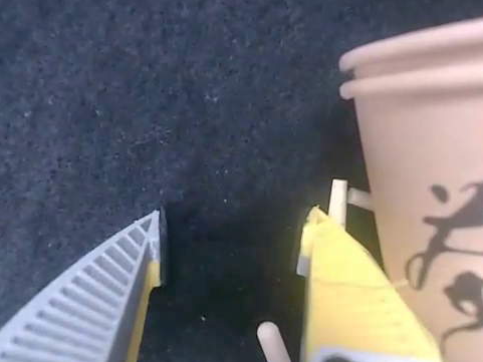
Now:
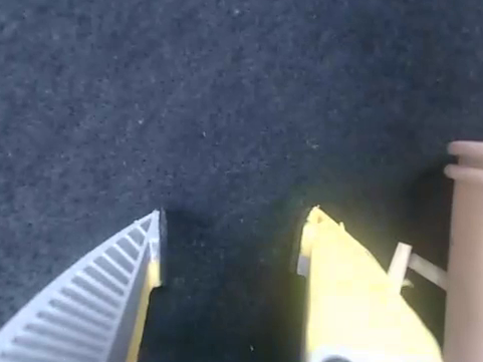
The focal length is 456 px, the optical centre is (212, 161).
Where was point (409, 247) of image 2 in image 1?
[344, 182]
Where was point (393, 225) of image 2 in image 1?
[320, 161]
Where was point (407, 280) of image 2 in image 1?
[348, 214]
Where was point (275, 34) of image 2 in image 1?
out of view
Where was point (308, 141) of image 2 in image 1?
[211, 96]
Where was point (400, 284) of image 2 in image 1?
[338, 221]
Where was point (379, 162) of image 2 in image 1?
[291, 101]
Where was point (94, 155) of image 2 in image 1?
out of view
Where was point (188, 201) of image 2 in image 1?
[100, 183]
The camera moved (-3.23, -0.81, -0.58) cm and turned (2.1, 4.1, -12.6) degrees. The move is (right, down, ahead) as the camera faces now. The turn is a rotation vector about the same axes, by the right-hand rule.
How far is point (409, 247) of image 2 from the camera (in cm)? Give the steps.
In image 1: (344, 182)
Lens distortion: small
Corrected for the turn = (344, 182) rotated by (-2.1, -4.1, 12.6) degrees = (301, 223)
Disparity in x = 301 − 409 = -108 px
Pixels from centre = 301 − 212 = 89 px
Depth = (focal length × move right − pixels from centre × move ahead) / disparity = (456 × (-3.23) − 89 × (-0.58)) / (-108) = (-1472.88 − (-51.62)) / (-108) = -1421.26 / (-108) = 13.2 cm
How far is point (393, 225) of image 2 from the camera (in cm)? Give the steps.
In image 1: (320, 161)
Lens distortion: small
Corrected for the turn = (320, 161) rotated by (-2.1, -4.1, 12.6) degrees = (282, 197)
Disparity in x = 282 − 393 = -111 px
Pixels from centre = 282 − 212 = 70 px
Depth = (focal length × move right − pixels from centre × move ahead) / disparity = (456 × (-3.23) − 70 × (-0.58)) / (-111) = (-1472.88 − (-40.6)) / (-111) = -1432.28 / (-111) = 12.9 cm
